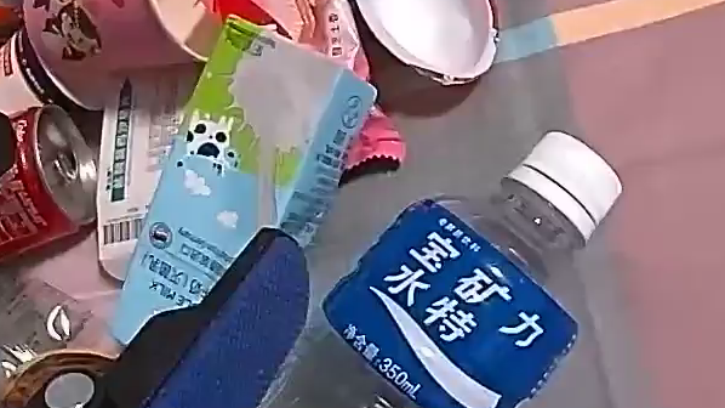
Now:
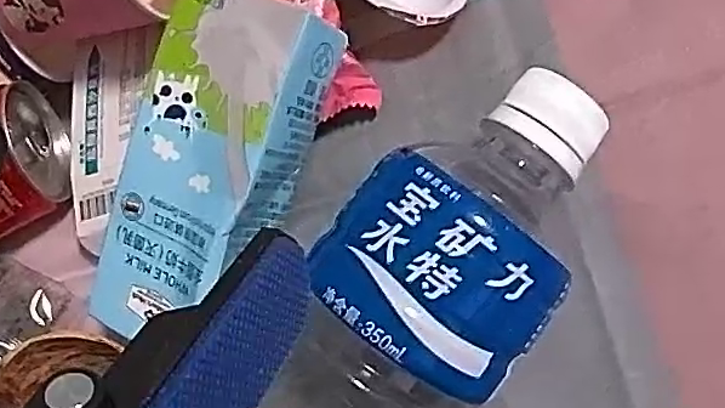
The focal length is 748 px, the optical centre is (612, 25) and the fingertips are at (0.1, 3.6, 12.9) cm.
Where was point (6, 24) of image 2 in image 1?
[43, 50]
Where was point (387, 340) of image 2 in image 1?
[402, 376]
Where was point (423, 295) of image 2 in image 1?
[439, 337]
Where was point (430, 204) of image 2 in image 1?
[451, 253]
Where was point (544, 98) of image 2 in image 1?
[562, 161]
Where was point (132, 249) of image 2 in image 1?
[157, 276]
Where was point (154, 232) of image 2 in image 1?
[180, 262]
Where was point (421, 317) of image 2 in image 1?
[436, 357]
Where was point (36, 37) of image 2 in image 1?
[72, 65]
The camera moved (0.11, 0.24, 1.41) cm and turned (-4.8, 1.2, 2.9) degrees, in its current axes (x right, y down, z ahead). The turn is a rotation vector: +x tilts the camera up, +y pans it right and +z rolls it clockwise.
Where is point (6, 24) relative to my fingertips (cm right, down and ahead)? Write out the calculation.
Same point in image 1: (43, 50)
Lens distortion: too large to triangulate
Depth by eye ≈ 22.7 cm
Right of the camera ≈ -24.3 cm
Down from the camera ≈ 0.0 cm
Offset = (right, down, depth) − fingertips = (-24.3, 0.0, 22.7) − (0.1, 3.6, 12.9) = (-24.4, -3.6, 9.8) cm
If I closed now, would that point be between the fingertips? no
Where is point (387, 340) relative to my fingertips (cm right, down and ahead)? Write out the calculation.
Same point in image 1: (402, 376)
Lens distortion: too large to triangulate
Depth by eye ≈ 15.8 cm
Right of the camera ≈ -5.3 cm
Down from the camera ≈ 7.3 cm
Offset = (right, down, depth) − fingertips = (-5.3, 7.3, 15.8) − (0.1, 3.6, 12.9) = (-5.4, 3.7, 2.9) cm
If I closed now, would that point be between the fingertips? no
